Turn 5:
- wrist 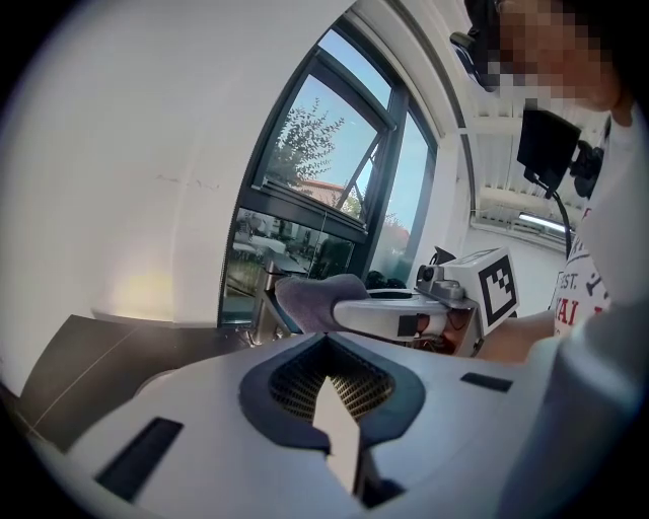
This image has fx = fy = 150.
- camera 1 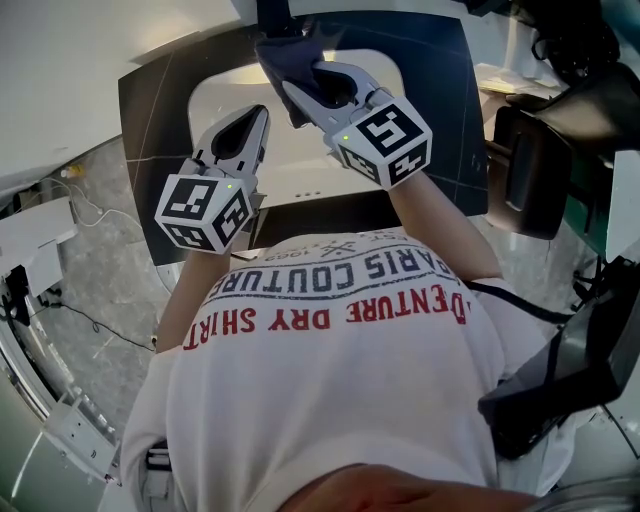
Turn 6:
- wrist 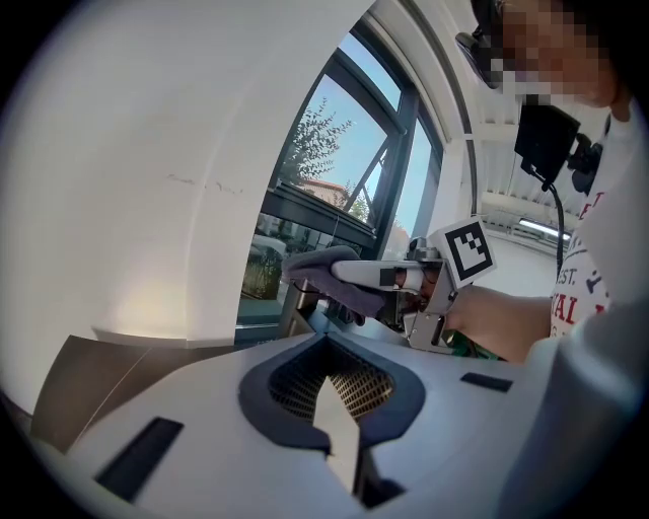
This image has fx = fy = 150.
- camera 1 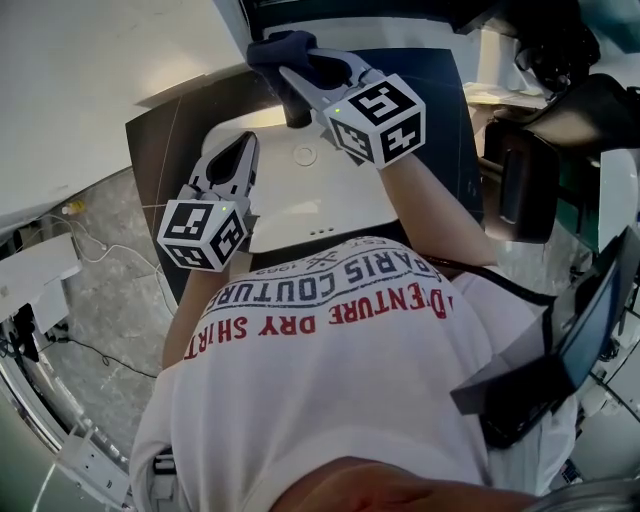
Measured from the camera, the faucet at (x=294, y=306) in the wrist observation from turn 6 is 24 centimeters away.
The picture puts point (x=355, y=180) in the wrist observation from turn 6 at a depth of 85 centimeters.
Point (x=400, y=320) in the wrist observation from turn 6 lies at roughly 19 centimeters from the camera.
